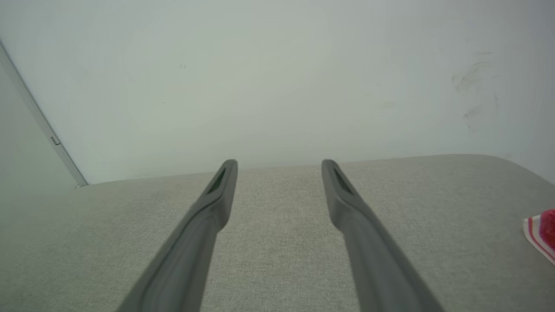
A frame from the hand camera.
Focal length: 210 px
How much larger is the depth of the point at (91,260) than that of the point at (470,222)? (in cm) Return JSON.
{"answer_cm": 4.8}
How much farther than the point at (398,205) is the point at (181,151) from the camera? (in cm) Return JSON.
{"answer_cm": 43.1}
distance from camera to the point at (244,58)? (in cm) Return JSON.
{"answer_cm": 55.9}
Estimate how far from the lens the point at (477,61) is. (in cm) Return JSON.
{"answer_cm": 47.4}
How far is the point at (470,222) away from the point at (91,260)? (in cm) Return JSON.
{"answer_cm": 52.0}
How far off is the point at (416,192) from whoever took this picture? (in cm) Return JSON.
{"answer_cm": 31.6}
